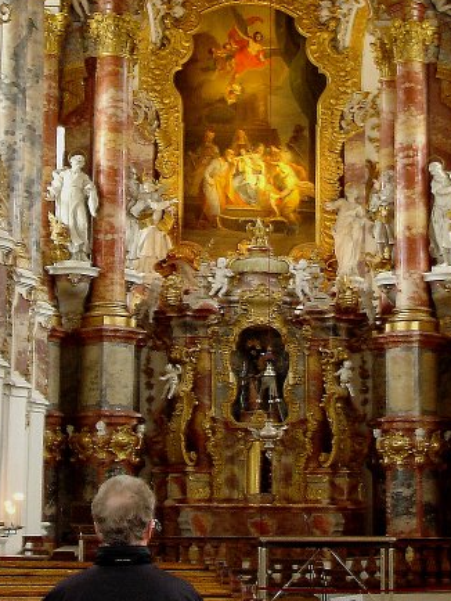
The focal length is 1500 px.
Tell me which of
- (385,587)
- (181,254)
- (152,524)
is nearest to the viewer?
(152,524)

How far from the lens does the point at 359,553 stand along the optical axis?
20250 mm

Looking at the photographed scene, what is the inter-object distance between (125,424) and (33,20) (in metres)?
6.22

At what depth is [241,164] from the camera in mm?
24360

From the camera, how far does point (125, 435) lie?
71.9 feet

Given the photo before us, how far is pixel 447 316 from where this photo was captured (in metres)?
22.8

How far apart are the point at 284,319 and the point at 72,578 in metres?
18.7

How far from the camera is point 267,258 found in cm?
2342

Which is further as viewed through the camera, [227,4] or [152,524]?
[227,4]

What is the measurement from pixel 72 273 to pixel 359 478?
547 centimetres

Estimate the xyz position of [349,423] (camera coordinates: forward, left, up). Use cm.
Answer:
(2333, -191, -188)

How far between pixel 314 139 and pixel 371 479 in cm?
560

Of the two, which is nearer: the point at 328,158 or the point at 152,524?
the point at 152,524

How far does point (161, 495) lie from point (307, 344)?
322 cm

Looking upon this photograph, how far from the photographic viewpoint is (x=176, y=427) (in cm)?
2297

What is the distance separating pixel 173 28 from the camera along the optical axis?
24265mm

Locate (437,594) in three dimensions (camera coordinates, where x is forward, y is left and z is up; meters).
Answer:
(18.53, -2.59, -3.57)

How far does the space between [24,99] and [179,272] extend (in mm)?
6035

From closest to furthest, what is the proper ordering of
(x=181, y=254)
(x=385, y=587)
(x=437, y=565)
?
(x=385, y=587) → (x=437, y=565) → (x=181, y=254)

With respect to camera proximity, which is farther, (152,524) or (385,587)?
(385,587)

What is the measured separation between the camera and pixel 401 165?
905 inches

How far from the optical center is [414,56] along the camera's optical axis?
2312cm

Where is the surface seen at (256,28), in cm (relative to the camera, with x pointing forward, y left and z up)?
(2482, -52, 453)
